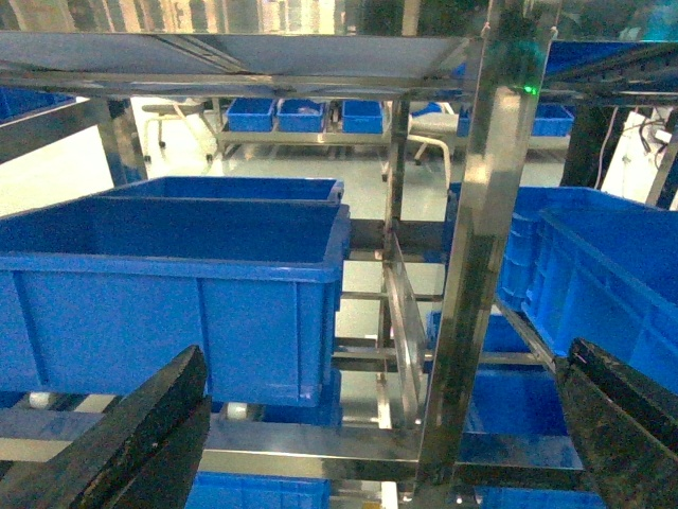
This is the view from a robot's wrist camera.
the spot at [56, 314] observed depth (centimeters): 45.9
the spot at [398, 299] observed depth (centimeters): 82.0
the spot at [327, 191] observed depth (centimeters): 107.9
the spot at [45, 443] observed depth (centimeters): 45.0
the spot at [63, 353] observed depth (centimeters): 47.8
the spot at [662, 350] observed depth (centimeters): 37.4
